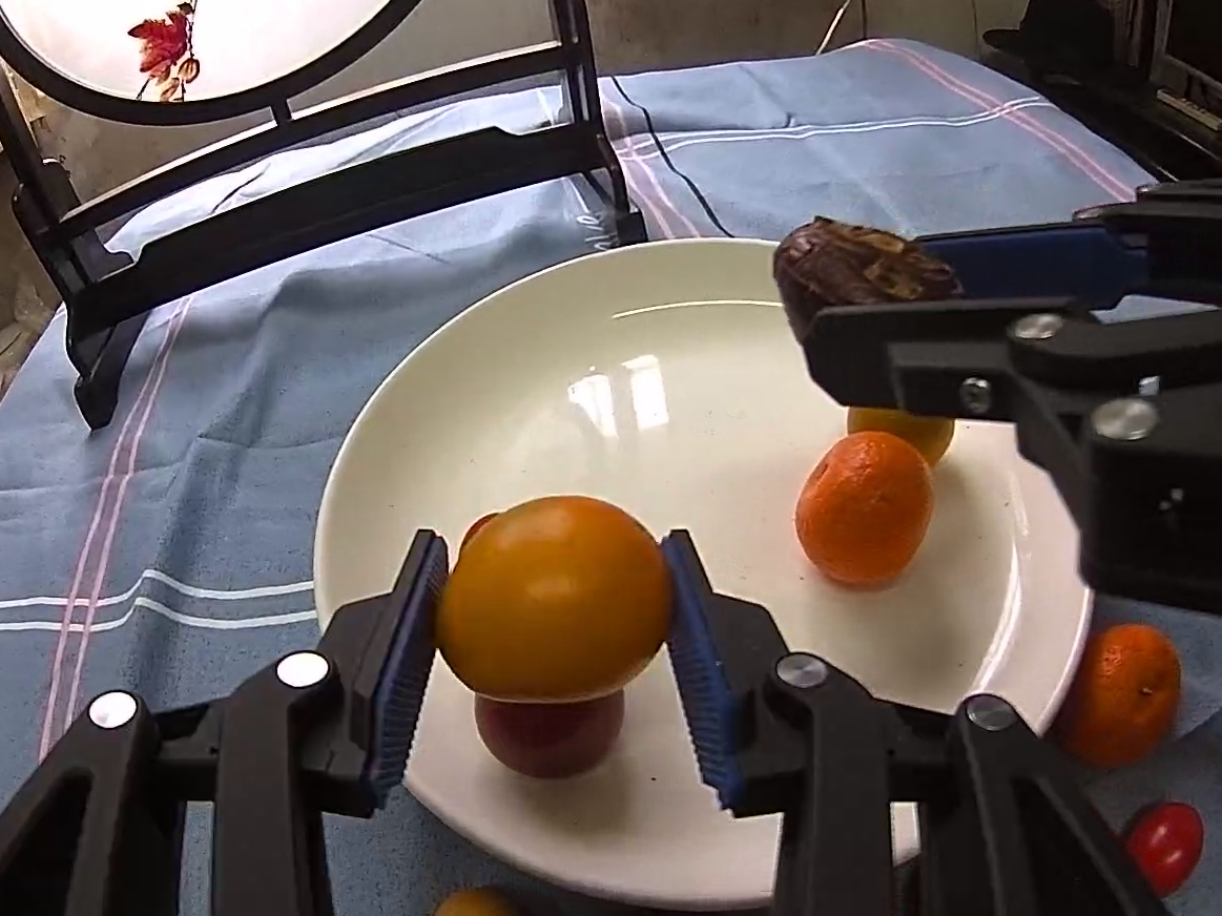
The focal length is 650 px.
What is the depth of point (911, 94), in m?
0.471
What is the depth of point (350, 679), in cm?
7.8
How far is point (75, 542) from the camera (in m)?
0.249
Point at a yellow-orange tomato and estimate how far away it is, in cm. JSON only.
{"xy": [556, 601], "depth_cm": 9.4}
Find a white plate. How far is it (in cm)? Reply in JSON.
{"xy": [643, 378], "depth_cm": 26.4}
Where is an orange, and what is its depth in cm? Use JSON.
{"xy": [865, 502], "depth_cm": 16.2}
